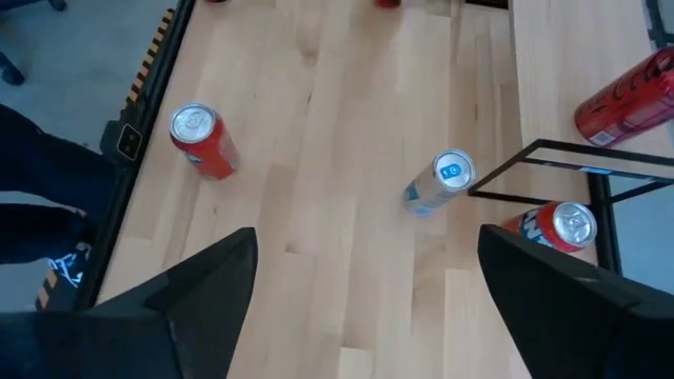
Input: how wide the red canned beverage near <200, 136> is? Roughly is fine.
Output: Around 0.06 metres
Input: How far away does the red canned beverage near <200, 136> sit from the point where this was shot? Roughly is fine.
Output: Around 0.40 metres
Input: Could you tell me how far apart the red canned beverage near <200, 136> and the can near <558, 225> really are? Roughly is fine.
Output: Around 0.44 metres
